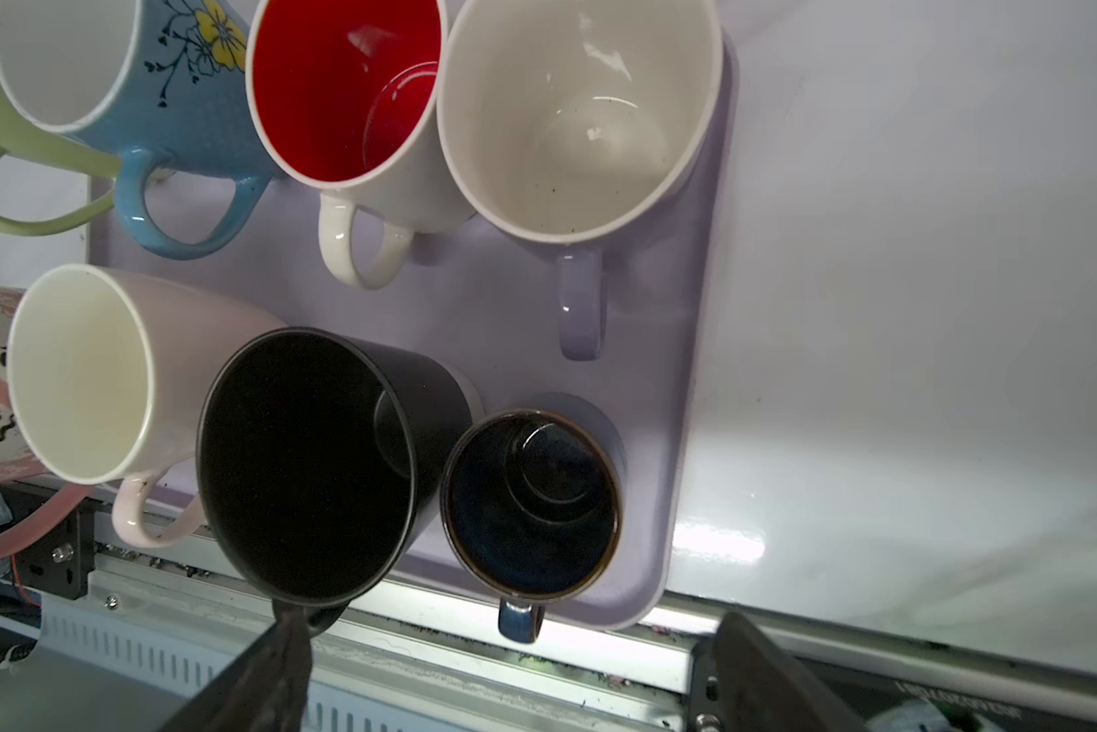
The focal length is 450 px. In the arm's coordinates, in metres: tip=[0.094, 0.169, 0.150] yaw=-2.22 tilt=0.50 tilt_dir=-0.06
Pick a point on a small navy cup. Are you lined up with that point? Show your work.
Small navy cup: pixel (532, 503)
Going straight down, the gripper lands at: (580, 477)
Offset right in the image ≈ -0.023 m
Offset up in the image ≈ -0.013 m
Image right, in the arm's axes = (cos(yaw), sin(yaw)) = (cos(-2.22), sin(-2.22)) = (-0.605, -0.797)
Image up, in the arm's axes = (-sin(yaw), cos(yaw)) = (0.797, -0.605)
Move = offset right × image right + offset up × image up = -0.023 × (-0.605, -0.797) + (-0.013) × (0.797, -0.605) = (0.004, 0.026) m
Target = tip + move = (0.094, 0.169) + (0.004, 0.026) = (0.098, 0.195) m
Distance to move = √(0.004² + 0.026²) = 0.026 m
Lined up (within 0.02 m)? 0.026 ≥ 0.02, so no
